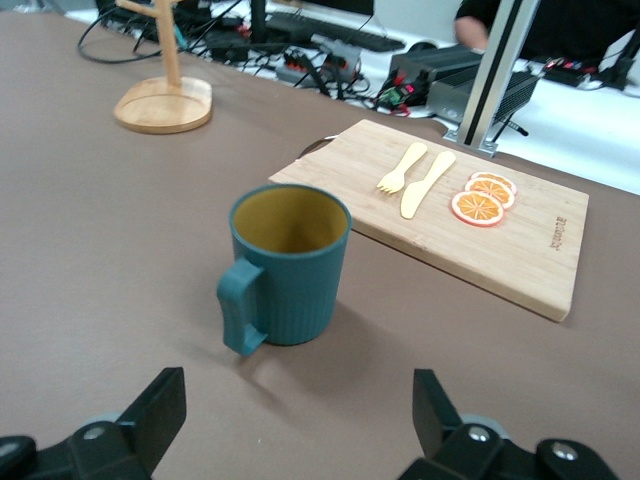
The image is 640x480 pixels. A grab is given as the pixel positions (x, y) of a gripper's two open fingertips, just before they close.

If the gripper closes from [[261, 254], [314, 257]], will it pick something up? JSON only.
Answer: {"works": false, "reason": "misses"}

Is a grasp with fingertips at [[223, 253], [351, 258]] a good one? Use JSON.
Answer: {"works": true}

